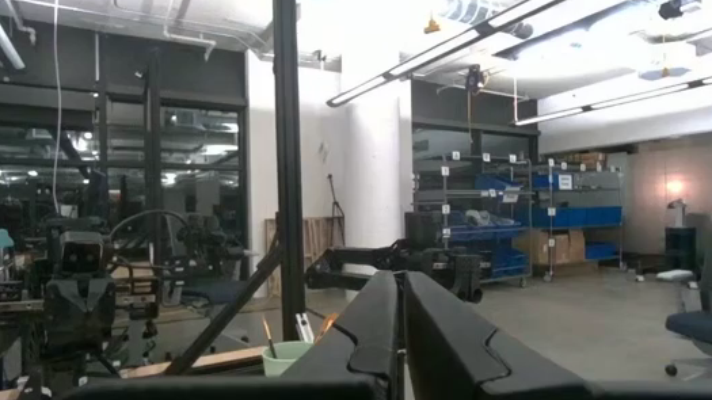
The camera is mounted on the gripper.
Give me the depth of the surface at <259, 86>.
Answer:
453 cm.
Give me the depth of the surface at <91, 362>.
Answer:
72 cm.
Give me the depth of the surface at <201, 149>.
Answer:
447 cm.
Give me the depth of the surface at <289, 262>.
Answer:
80 cm.
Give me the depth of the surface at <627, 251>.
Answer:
549 cm.
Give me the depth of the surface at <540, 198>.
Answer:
553 cm.
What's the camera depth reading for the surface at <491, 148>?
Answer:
551 cm.
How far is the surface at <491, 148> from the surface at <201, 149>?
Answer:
342 cm.
